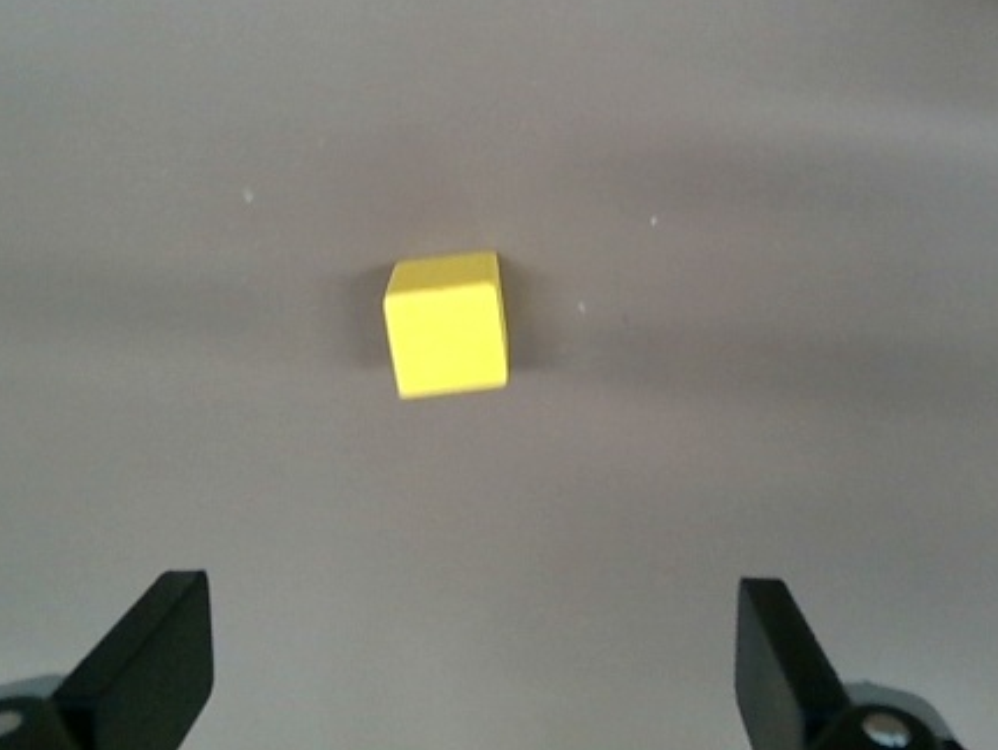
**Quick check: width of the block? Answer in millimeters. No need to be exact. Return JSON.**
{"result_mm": 52}

